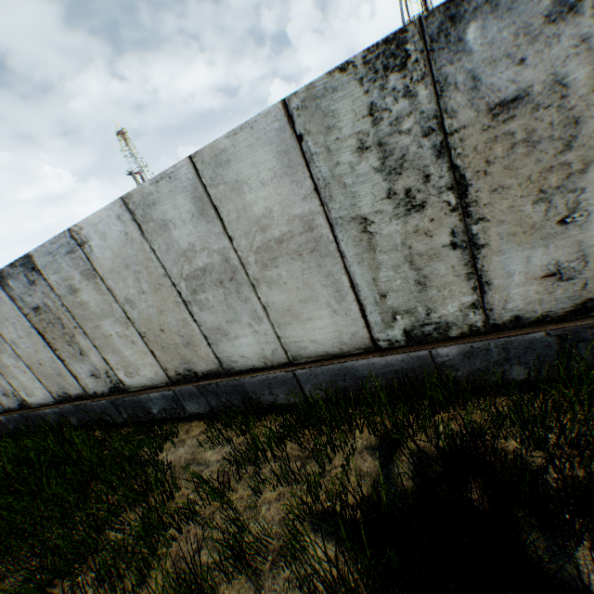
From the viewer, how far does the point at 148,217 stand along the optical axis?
3850 mm

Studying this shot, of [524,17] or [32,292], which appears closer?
[524,17]

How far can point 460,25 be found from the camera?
226cm

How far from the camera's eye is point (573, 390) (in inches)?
118

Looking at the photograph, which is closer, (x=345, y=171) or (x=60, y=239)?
(x=345, y=171)

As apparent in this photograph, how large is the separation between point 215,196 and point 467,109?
8.47 feet

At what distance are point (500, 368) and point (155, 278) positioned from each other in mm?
4543

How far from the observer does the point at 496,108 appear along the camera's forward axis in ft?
7.89

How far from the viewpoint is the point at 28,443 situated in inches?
274

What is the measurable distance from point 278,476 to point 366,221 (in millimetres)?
3223

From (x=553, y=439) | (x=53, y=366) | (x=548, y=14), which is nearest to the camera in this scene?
(x=548, y=14)

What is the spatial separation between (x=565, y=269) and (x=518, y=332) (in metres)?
0.74

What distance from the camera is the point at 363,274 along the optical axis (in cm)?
335

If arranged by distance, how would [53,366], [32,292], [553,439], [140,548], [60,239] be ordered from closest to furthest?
1. [553,439]
2. [140,548]
3. [60,239]
4. [32,292]
5. [53,366]

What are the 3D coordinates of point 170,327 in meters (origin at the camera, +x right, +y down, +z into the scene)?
(-1.97, 0.47, 4.62)

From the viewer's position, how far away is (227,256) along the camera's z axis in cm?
376

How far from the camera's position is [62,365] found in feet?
19.7

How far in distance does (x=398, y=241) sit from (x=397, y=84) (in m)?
1.36

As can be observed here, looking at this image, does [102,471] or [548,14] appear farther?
[102,471]

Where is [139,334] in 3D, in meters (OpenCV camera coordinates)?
(-2.60, 0.62, 4.91)

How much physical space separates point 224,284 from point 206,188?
47.6 inches

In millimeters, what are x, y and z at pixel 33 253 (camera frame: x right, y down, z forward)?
(-4246, -696, 4793)

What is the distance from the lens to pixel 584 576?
6.57ft
